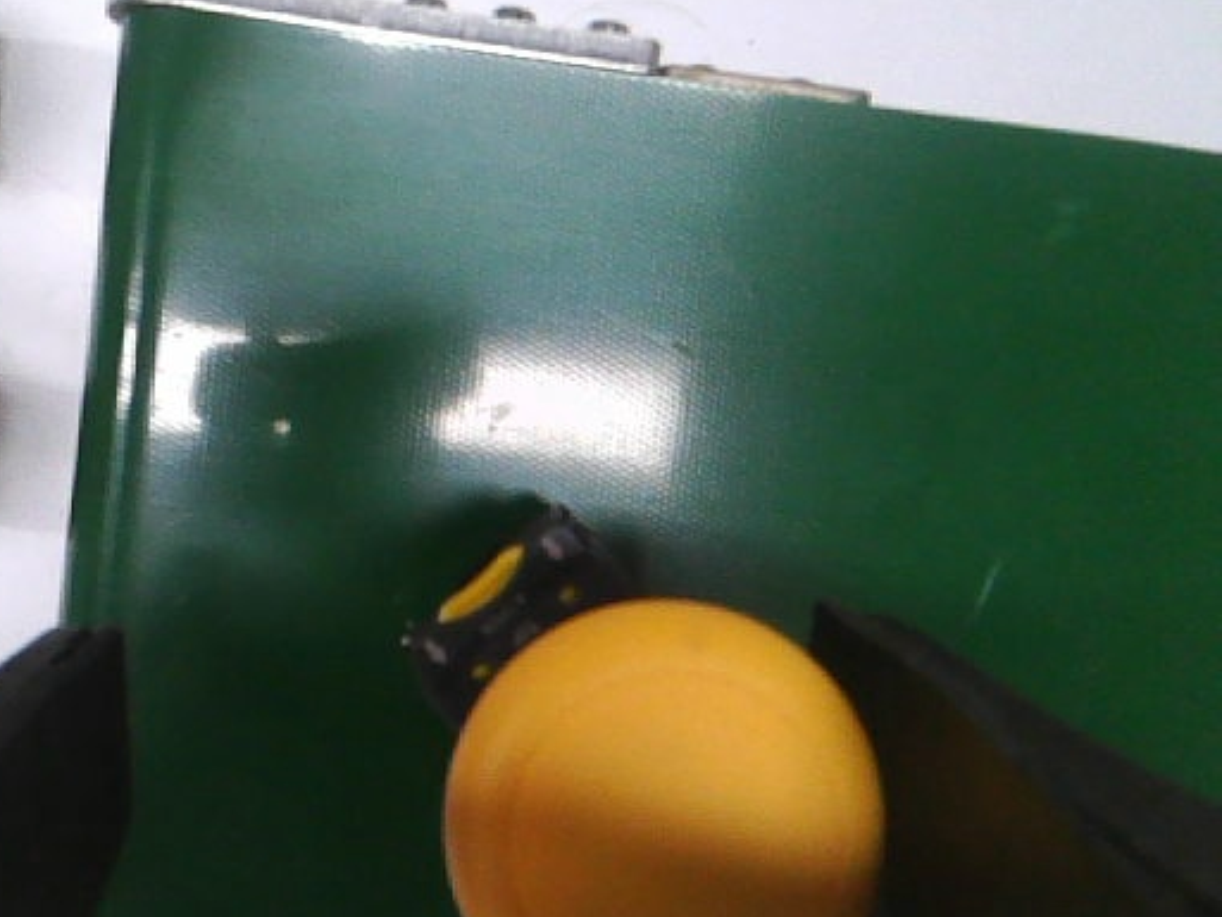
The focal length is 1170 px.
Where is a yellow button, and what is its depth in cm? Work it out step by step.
Position in the image: (663, 803)
Edges: (446, 825), (882, 825)
Size in pixels = 882 - 446 = 436 px
True size ≈ 3.9 cm
Depth = focal length × true size / size in pixels = 1170 × 3.9 / 436 = 10.5 cm
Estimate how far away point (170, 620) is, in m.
0.173
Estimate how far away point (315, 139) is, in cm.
17.1
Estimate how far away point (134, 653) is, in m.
0.172
